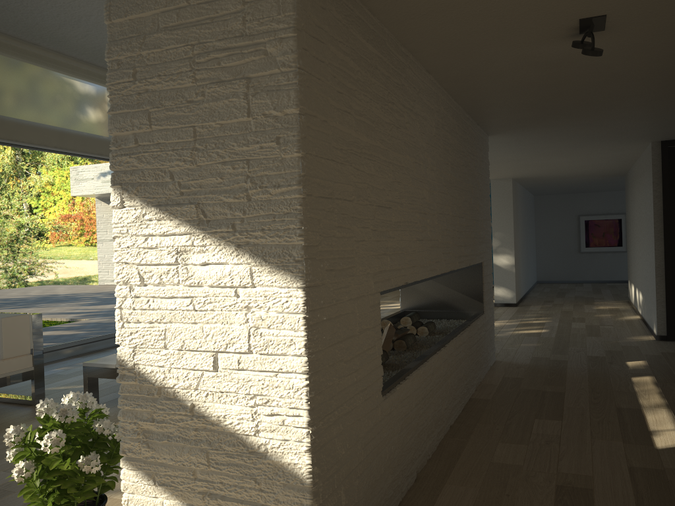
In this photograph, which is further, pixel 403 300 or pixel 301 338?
pixel 403 300

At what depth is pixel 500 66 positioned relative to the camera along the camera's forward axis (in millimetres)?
3002

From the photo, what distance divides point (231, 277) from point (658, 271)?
5282mm

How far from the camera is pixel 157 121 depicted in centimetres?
182

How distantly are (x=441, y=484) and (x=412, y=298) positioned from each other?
237 centimetres

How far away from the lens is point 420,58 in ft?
9.30

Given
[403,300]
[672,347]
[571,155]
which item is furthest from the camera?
[571,155]

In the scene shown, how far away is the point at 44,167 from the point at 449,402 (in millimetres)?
4543

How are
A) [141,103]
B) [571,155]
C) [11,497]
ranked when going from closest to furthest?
[141,103]
[11,497]
[571,155]

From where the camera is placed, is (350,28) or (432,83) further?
(432,83)

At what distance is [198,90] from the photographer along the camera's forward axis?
1763 millimetres

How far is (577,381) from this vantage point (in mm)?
4261

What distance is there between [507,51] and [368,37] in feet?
2.98

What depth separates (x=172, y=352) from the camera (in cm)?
182

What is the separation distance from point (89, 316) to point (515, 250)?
605 centimetres

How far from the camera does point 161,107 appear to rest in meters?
1.82

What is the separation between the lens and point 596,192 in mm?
12523

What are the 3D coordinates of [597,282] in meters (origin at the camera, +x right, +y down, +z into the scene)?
(5.58, 0.79, 12.54)

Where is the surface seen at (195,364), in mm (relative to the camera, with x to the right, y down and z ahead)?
(-433, 362, 1784)

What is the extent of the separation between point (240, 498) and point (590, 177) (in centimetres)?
877

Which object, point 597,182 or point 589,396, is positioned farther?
point 597,182

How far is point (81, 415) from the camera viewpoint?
2.09 m

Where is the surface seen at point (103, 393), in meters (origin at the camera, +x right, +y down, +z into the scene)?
(-1.76, 1.11, 4.39)
